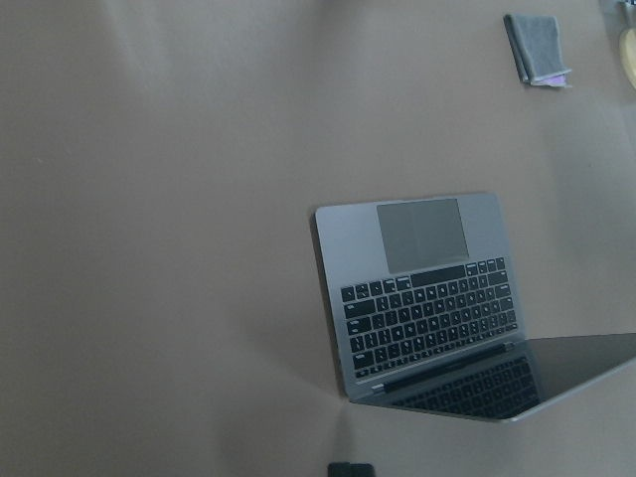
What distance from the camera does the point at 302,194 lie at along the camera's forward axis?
0.516m

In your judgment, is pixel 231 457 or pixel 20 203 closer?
pixel 20 203

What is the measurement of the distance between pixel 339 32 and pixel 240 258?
0.322 metres

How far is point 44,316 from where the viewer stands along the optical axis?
37.7 centimetres

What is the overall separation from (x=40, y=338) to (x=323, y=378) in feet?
0.877

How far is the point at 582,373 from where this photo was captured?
39.8 centimetres

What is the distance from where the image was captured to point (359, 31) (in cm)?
59.9

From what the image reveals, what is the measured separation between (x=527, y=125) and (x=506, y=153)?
0.269 feet

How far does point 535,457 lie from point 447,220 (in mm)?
347

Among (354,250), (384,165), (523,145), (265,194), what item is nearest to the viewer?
(265,194)

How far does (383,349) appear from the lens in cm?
52.3

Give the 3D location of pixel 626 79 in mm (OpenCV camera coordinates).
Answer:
(628, -331, 936)

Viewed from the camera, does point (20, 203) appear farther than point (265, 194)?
No

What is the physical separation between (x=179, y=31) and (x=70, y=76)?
121 millimetres

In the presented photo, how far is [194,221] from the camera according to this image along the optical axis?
45.1 centimetres

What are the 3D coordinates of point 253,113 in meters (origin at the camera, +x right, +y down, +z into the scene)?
(-0.070, -0.138, 0.502)

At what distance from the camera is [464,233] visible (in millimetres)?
618

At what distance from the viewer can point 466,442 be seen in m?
0.572

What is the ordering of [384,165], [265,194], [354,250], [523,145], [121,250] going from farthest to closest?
[523,145], [384,165], [354,250], [265,194], [121,250]

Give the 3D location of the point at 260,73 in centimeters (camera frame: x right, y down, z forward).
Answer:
(-6.4, -18.8, 51.5)

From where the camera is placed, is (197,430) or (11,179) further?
(197,430)

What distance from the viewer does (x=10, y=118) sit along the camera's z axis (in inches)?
15.28

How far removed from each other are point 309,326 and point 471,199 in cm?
30.2
